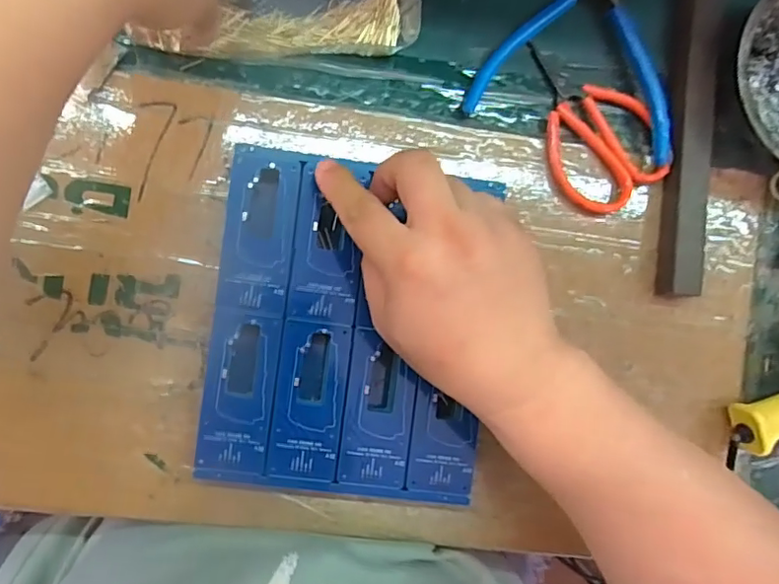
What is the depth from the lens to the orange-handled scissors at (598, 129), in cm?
35.4
